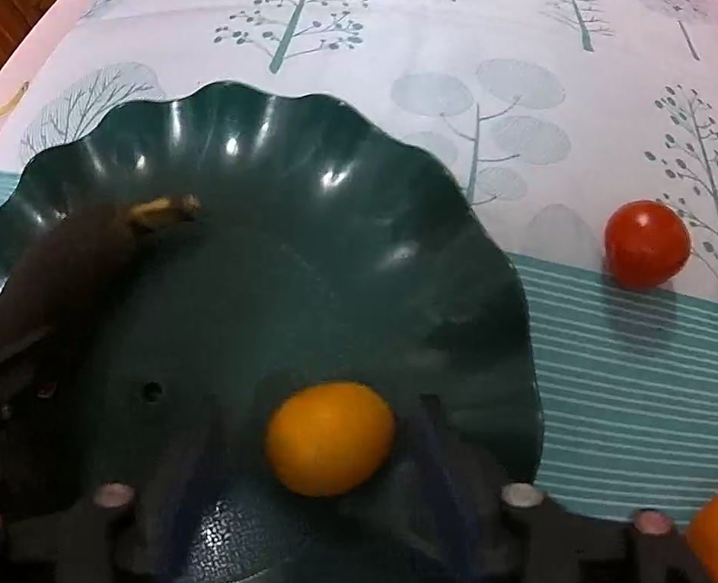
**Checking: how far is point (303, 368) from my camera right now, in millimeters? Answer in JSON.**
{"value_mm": 150}

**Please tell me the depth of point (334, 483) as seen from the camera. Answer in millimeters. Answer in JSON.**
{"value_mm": 118}

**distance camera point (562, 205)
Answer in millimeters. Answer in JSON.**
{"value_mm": 172}

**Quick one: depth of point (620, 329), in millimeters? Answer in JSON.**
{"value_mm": 153}

